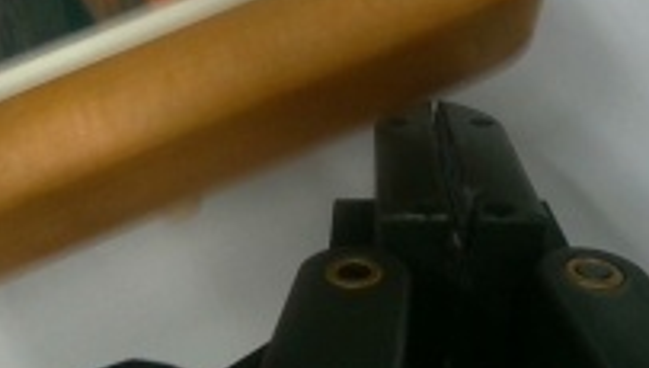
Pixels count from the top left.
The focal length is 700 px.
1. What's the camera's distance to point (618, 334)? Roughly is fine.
0.06 meters.
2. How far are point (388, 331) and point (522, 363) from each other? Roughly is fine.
0.02 meters.
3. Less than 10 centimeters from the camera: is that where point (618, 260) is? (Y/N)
Y.
